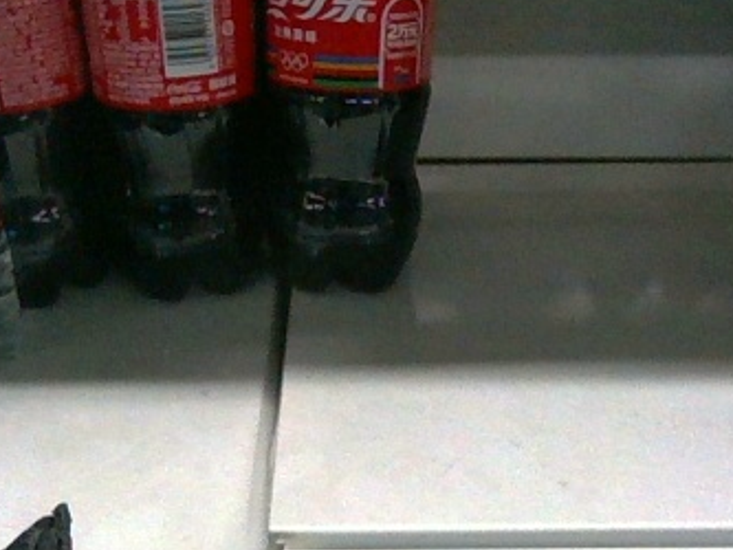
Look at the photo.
Q: Estimate the true distance between the point at <364, 100> and the point at <311, 359>. Give it in mm. Leave out the unit.
A: 117
Q: Depth reading at the point at <709, 181>, in mm? Leave out the unit.
A: 591
Q: Camera distance of the point at <364, 100>, in mm? Leave out the unit.
A: 395
Q: From the camera, how far is the point at <67, 172>, in mm? Leave out the unit.
A: 417
Q: What's the camera depth reading for the point at <119, 410>, in mm? Leave out the unit.
A: 363
